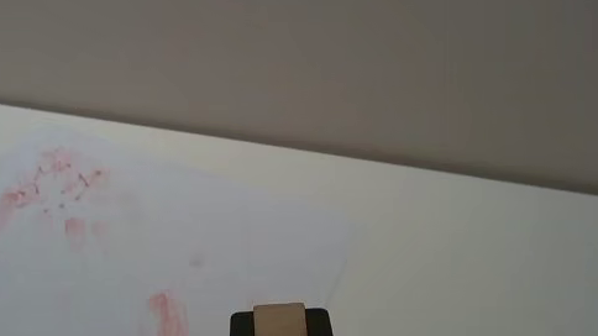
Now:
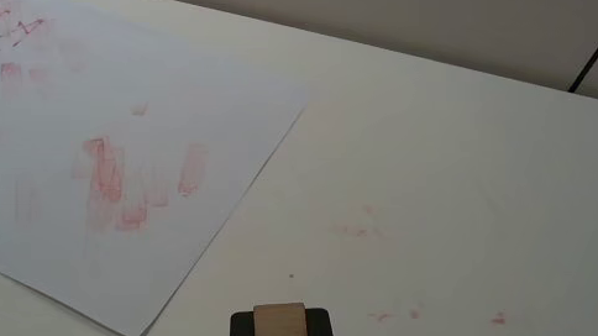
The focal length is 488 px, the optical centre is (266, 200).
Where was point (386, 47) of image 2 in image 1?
[427, 166]
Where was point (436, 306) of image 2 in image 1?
out of view
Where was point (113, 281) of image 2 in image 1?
out of view
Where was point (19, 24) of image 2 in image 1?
[79, 177]
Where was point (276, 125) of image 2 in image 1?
[330, 264]
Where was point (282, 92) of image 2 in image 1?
[332, 227]
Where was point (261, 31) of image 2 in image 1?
[304, 163]
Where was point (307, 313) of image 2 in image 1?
on the gripper
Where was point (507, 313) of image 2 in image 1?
out of view
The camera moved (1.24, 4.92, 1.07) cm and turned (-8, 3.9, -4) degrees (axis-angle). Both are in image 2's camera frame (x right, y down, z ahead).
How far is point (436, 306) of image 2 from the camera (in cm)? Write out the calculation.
Same point in image 1: out of view, so can't triangulate
Estimated depth ≈ 24.8 cm
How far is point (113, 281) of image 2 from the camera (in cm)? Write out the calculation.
Same point in image 1: out of view, so can't triangulate
Estimated depth ≈ 24.0 cm
